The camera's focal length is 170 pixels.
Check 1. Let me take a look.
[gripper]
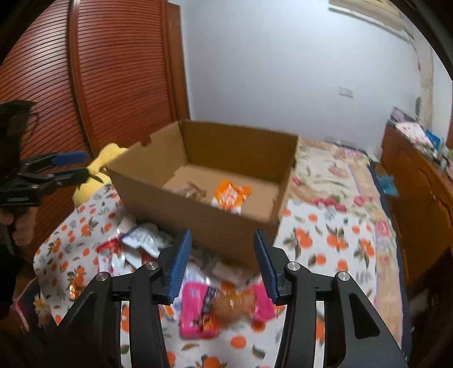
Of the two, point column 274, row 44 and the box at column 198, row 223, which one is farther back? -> Point column 274, row 44.
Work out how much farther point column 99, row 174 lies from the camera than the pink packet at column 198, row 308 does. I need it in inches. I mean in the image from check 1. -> 16.1 inches.
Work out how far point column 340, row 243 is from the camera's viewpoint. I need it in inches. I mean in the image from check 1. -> 9.7 inches.
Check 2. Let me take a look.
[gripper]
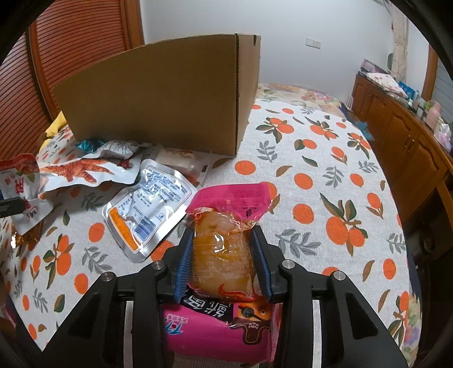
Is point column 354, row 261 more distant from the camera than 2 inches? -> Yes.
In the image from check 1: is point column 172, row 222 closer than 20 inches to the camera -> Yes.
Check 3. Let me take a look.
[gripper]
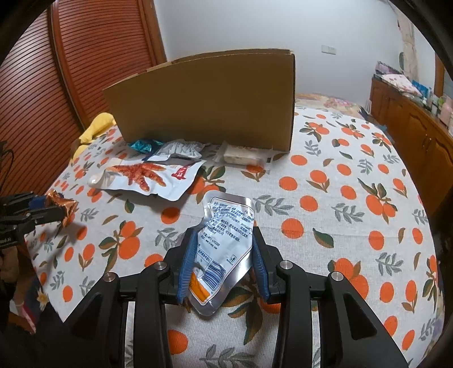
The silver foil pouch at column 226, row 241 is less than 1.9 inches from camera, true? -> No.
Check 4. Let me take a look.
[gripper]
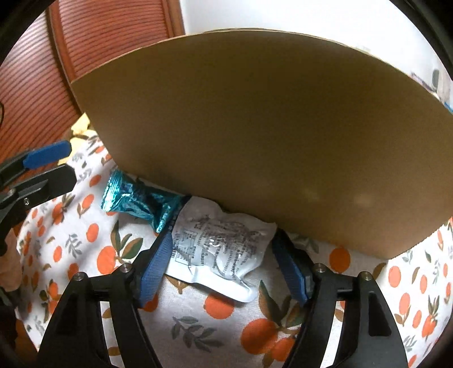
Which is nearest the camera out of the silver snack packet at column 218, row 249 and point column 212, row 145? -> Point column 212, row 145.
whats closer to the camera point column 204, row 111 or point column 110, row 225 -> Point column 204, row 111.
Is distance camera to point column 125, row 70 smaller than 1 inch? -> No.
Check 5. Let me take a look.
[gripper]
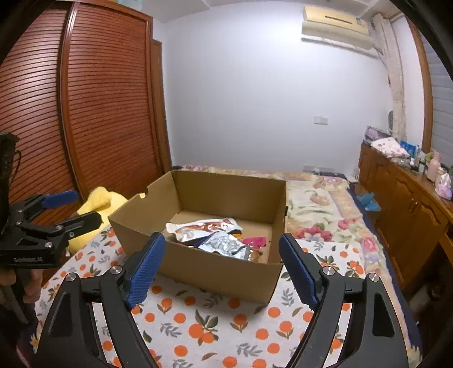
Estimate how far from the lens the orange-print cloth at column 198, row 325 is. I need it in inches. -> 8.2 inches.
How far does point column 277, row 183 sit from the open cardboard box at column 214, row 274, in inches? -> 9.5 inches.
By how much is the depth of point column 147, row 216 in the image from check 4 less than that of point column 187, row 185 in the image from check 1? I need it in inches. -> 9.4 inches.
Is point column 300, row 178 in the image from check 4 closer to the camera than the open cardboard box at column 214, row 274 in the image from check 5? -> Yes.
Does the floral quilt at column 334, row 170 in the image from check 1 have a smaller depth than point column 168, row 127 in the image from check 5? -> Yes.
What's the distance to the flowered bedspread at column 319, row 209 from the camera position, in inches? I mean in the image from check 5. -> 35.5 inches.
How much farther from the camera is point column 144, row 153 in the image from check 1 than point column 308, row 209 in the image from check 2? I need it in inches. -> 8.1 inches.
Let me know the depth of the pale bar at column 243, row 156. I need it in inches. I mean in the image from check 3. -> 7.6 inches.
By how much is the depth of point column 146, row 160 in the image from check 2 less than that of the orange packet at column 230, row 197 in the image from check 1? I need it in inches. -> 7.8 inches.
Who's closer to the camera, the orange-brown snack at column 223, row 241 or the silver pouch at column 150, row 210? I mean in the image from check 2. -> The orange-brown snack.
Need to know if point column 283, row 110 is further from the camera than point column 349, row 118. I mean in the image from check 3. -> No.
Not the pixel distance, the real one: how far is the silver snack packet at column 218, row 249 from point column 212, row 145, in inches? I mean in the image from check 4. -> 2.4 inches.
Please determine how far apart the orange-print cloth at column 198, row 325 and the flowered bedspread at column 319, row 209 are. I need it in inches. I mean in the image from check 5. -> 36.5 inches.
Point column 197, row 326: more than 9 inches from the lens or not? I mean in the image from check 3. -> No.
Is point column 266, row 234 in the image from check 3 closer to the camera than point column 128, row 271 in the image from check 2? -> No.
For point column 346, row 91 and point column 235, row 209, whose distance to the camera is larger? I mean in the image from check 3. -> Point column 346, row 91.
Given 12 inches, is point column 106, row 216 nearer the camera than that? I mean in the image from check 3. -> Yes.
